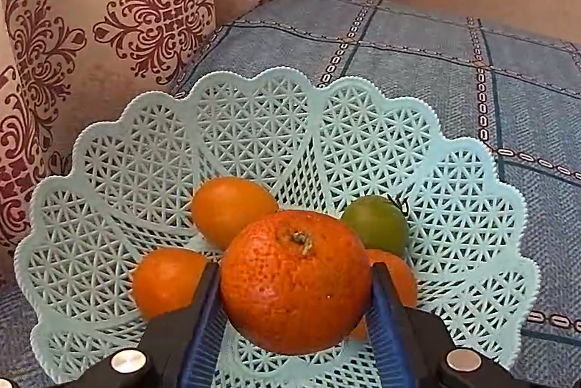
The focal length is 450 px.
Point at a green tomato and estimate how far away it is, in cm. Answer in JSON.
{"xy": [377, 220], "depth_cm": 20.7}
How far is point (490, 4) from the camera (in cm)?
101.3
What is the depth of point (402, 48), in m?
0.40
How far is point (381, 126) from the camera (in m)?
0.25
